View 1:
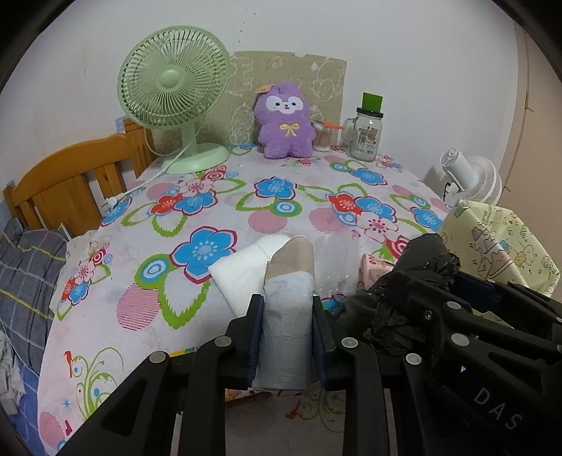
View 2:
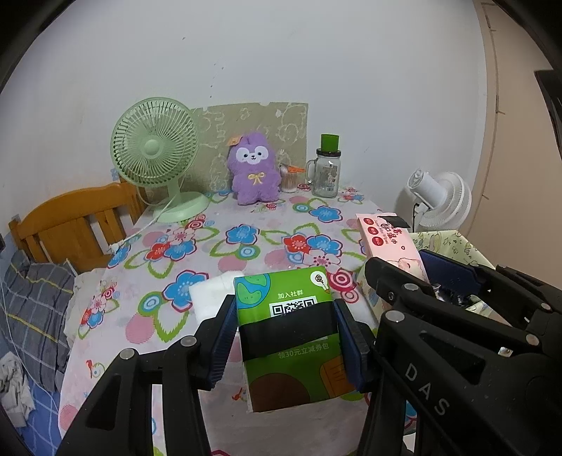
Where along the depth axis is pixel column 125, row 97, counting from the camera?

From the viewpoint of this photo, pixel column 125, row 97 is 42.1 cm away.

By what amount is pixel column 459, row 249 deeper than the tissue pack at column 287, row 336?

Relative to the camera, pixel column 459, row 249 is deeper than the tissue pack at column 287, row 336 by 19.5 cm.

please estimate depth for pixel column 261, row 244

The distance from the camera to pixel column 261, row 244 is 44.0 cm.

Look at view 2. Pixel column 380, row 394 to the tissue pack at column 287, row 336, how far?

distance from pixel column 380, row 394 to the tissue pack at column 287, row 336 is roughly 5.5 cm

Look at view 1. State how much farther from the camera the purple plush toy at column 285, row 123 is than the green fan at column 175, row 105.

The extra depth of the purple plush toy at column 285, row 123 over the green fan at column 175, row 105 is 15.1 cm.

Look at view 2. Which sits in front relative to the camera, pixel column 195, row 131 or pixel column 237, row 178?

Looking at pixel column 195, row 131 and pixel column 237, row 178, the camera sits closer to pixel column 195, row 131.

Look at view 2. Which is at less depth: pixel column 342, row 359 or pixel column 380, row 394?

Checking pixel column 342, row 359 against pixel column 380, row 394, the one with less depth is pixel column 380, row 394.

